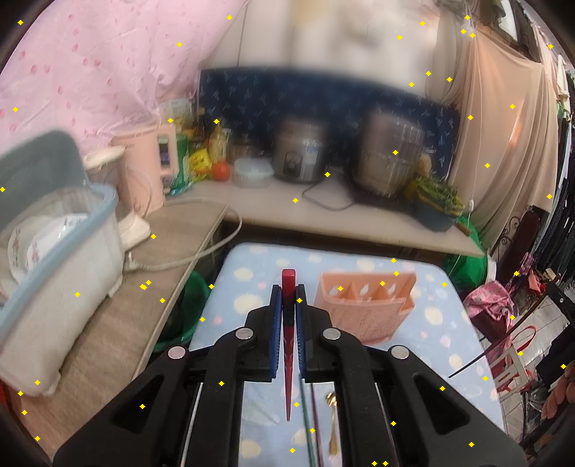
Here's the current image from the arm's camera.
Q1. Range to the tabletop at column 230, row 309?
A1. Around 43.2 cm

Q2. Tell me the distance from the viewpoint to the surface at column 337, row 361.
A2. Around 6.2 cm

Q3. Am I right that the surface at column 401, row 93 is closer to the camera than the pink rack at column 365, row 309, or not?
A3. No

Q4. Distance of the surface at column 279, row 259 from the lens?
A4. Around 58.8 cm

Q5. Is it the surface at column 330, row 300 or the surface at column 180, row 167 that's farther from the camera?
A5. The surface at column 180, row 167

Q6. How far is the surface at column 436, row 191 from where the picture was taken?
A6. Around 70.9 cm

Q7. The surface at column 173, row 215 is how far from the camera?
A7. Around 57.1 cm

